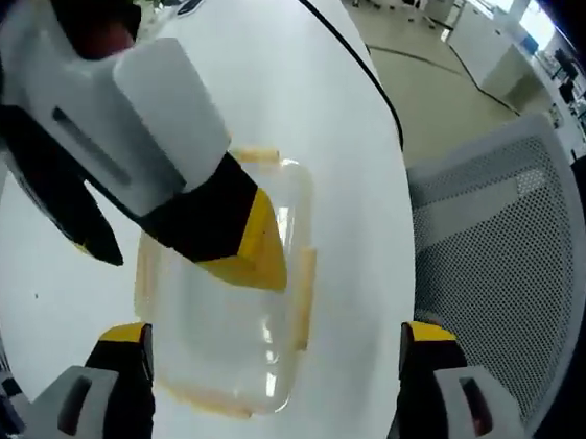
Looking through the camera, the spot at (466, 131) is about 1.125 metres away.
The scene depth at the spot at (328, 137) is 0.224 metres.
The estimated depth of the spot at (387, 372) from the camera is 0.168 metres.
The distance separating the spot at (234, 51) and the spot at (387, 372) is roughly 0.462 metres.
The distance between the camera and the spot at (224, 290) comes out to 0.188 metres.
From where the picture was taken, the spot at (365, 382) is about 0.166 metres away.
